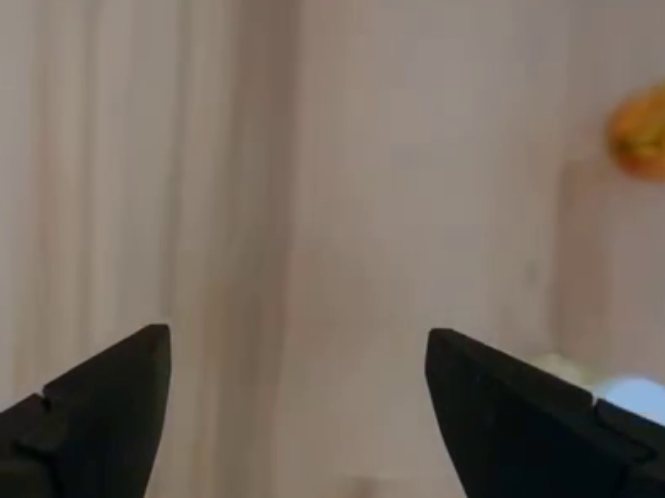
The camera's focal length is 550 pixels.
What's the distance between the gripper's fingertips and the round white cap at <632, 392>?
Approx. 12 cm
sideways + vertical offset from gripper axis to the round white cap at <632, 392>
Right: 10 cm; down: 4 cm
